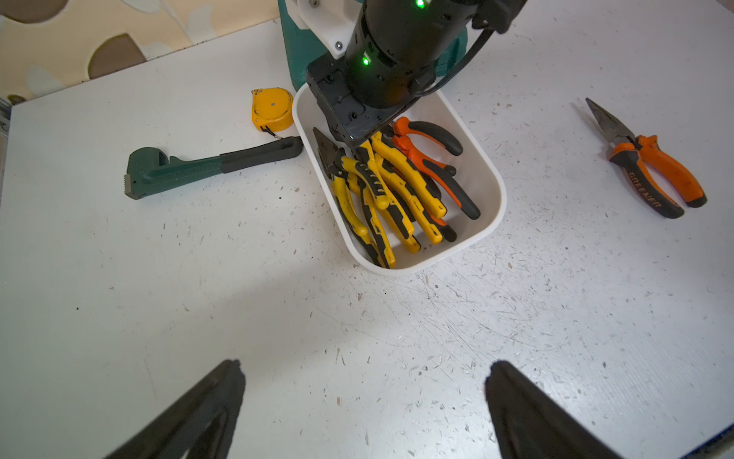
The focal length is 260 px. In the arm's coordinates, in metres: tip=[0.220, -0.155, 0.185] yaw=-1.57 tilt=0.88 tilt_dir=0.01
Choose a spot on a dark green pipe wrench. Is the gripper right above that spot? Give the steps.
Dark green pipe wrench: pixel (156, 174)
Spot straight below the gripper: (370, 356)
Offset right in the image ≈ -0.268 m
Offset up in the image ≈ 0.197 m
Image right, in the arm's axes = (cos(yaw), sin(yaw)) = (cos(-1.57), sin(-1.57)) = (0.001, -1.000)
Image up, in the arm's axes = (-sin(yaw), cos(yaw)) = (1.000, 0.001)
Move = offset right × image right + offset up × image up = -0.268 × (0.001, -1.000) + 0.197 × (1.000, 0.001) = (0.197, 0.268) m
New position = tip + move = (0.220, -0.155) + (0.197, 0.268) = (0.417, 0.113) m
Distance to move = √(0.197² + 0.268²) = 0.333 m
Lined up (within 0.02 m)? 0.333 ≥ 0.02, so no
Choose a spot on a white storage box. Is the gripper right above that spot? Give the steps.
White storage box: pixel (478, 177)
Spot straight below the gripper: (370, 356)
Offset right in the image ≈ 0.116 m
Offset up in the image ≈ 0.161 m
Image right, in the arm's axes = (cos(yaw), sin(yaw)) = (cos(-1.57), sin(-1.57)) = (0.001, -1.000)
Image up, in the arm's axes = (-sin(yaw), cos(yaw)) = (1.000, 0.001)
Move = offset right × image right + offset up × image up = 0.116 × (0.001, -1.000) + 0.161 × (1.000, 0.001) = (0.161, -0.116) m
New position = tip + move = (0.220, -0.155) + (0.161, -0.116) = (0.381, -0.271) m
Distance to move = √(0.161² + (-0.116)²) = 0.198 m
Lined up (within 0.02 m)? 0.198 ≥ 0.02, so no
